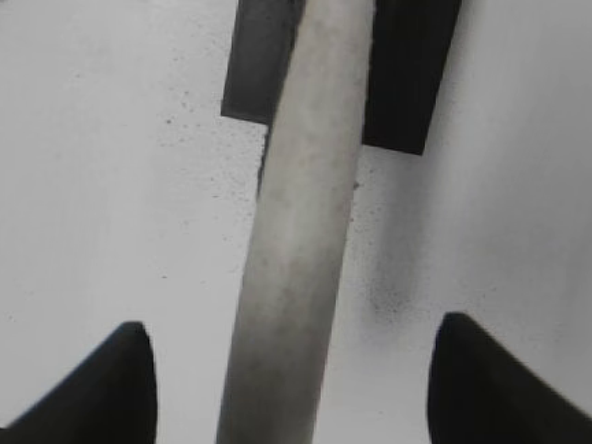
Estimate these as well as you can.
* **depth reading for the spot at (66, 352) (inches):** 12
* **straight-line distance the spot at (66, 352) to the spot at (515, 15) (inches):** 9
* **Distance (the spot at (341, 236), the spot at (11, 73)) (inches):** 7
* **the spot at (477, 355)–the spot at (36, 22) distance (inches):** 9
* **depth to the spot at (11, 73) (inches):** 10
* **viewer distance to the spot at (515, 15) (inches):** 10
* **camera range to the spot at (102, 108) (inches):** 10
